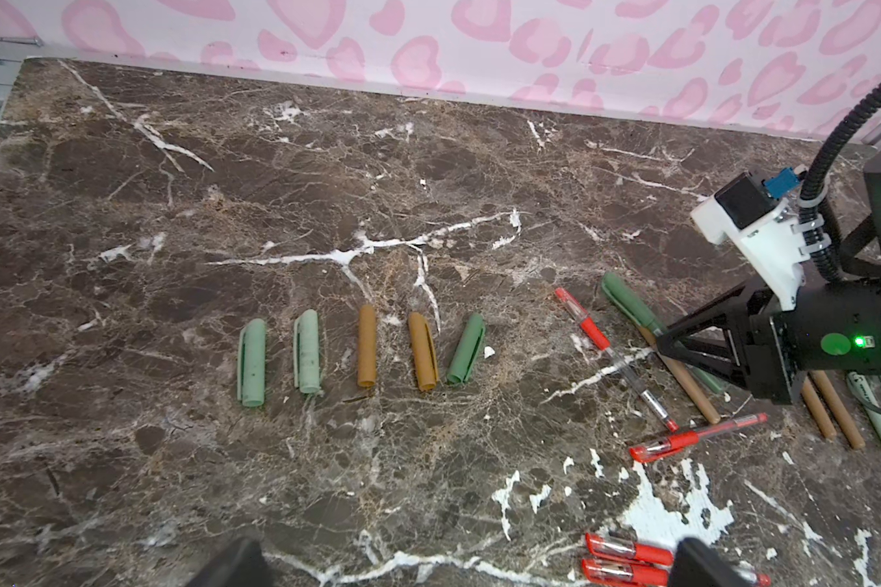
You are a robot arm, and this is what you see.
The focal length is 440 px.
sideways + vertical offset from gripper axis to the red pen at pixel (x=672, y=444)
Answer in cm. right by 17.0 cm, down by 16.5 cm
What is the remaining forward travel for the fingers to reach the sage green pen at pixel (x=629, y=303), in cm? 31.5 cm
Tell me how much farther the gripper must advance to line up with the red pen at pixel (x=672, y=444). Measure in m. 0.211 m
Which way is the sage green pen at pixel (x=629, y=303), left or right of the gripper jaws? right
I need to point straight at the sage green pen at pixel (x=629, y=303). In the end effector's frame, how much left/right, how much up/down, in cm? right by 15.7 cm, down by 9.5 cm
